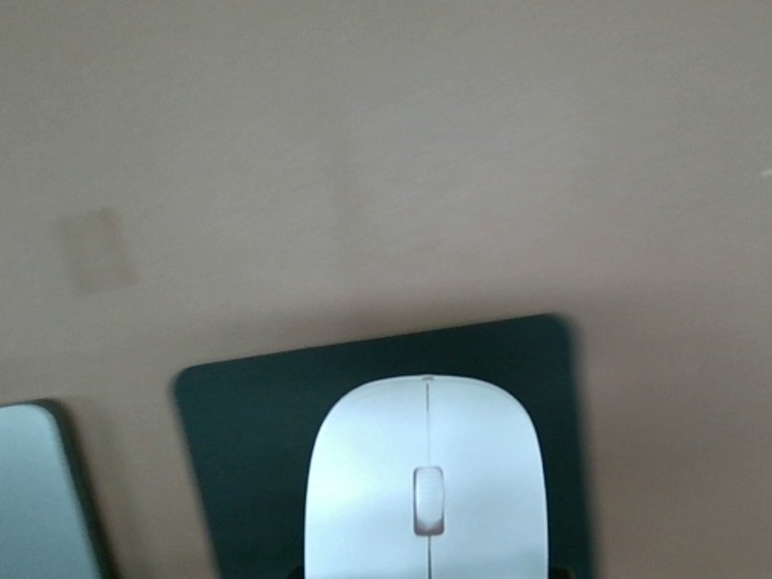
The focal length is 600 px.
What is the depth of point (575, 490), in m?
0.259
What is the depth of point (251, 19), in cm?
21.5
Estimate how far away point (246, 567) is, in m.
0.256
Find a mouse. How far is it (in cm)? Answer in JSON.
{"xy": [426, 541], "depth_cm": 13.8}
